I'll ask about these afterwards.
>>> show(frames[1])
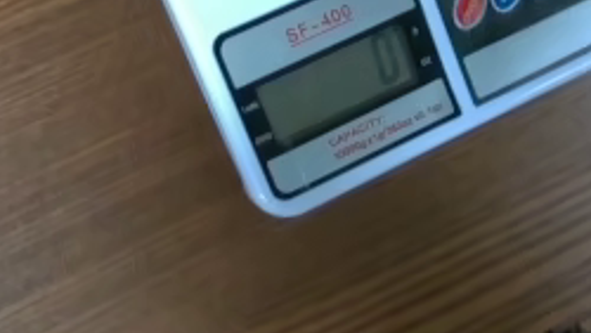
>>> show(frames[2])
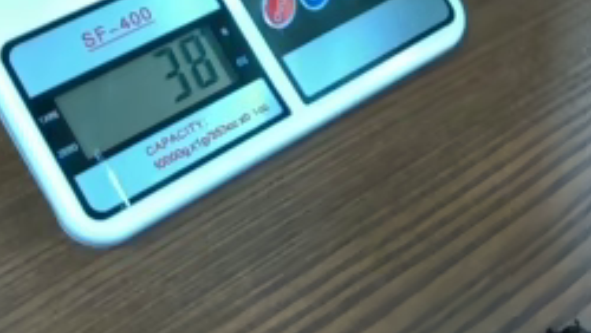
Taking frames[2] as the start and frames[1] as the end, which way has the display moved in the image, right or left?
Right
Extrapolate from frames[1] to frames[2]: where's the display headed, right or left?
Left
